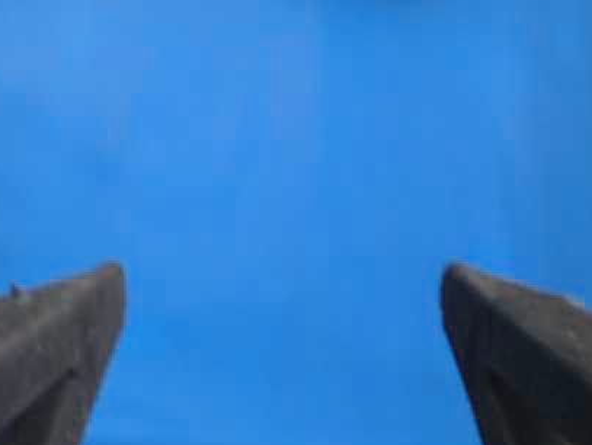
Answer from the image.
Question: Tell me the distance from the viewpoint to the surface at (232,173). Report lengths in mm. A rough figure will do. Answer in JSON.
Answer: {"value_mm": 416}

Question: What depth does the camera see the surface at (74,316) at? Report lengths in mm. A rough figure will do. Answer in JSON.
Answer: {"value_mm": 138}

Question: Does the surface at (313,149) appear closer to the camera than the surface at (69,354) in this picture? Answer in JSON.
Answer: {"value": false}

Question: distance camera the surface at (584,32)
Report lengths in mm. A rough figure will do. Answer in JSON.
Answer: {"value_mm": 466}

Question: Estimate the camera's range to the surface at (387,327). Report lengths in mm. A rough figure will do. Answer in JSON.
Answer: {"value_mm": 380}

